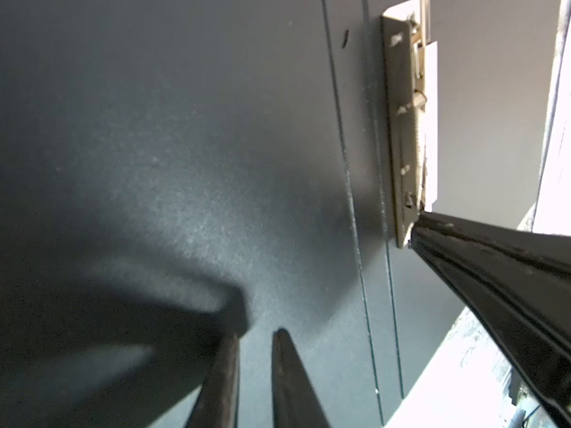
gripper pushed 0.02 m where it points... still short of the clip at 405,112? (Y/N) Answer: Y
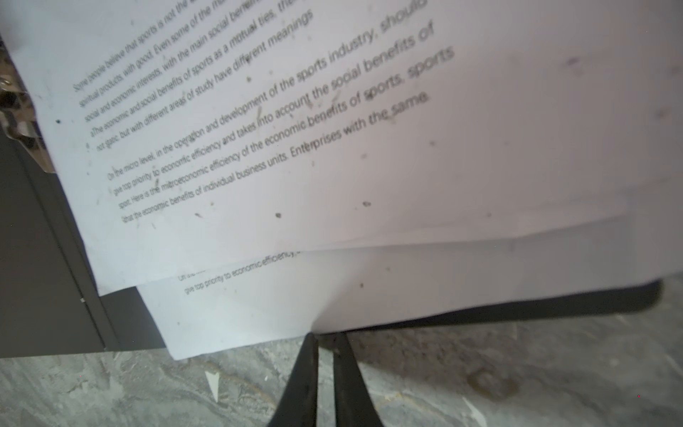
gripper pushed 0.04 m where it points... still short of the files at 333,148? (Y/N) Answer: N
